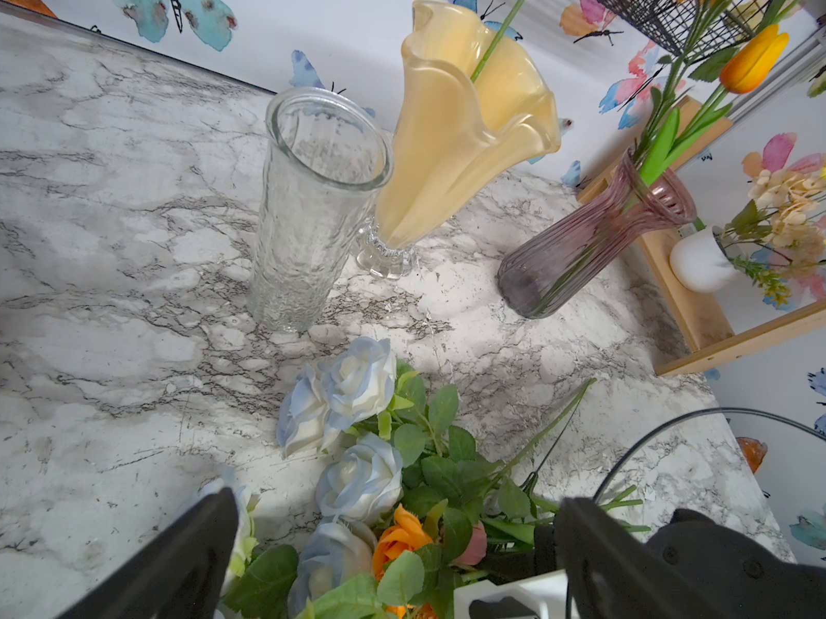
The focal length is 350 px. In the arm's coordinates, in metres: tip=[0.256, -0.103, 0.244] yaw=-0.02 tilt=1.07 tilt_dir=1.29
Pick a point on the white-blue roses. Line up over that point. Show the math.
White-blue roses: pixel (360, 379)
Spot straight below the gripper: (274, 529)
Offset right in the image ~ 0.033 m
Offset up in the image ~ 0.089 m
Image right, in the arm's axes = (cos(yaw), sin(yaw)) = (cos(-0.02), sin(-0.02)) = (1.000, -0.020)
Image up, in the arm's axes = (-sin(yaw), cos(yaw)) = (0.020, 1.000)
Move = offset right * image right + offset up * image up = 0.033 * (1.000, -0.020) + 0.089 * (0.020, 1.000) = (0.035, 0.088) m
Target = tip + move = (0.256, -0.103) + (0.035, 0.088) = (0.291, -0.015) m
Distance to move = sqrt(0.035**2 + 0.088**2) = 0.095 m
Already lined up (within 0.02 m)? 0.095 >= 0.02, so no
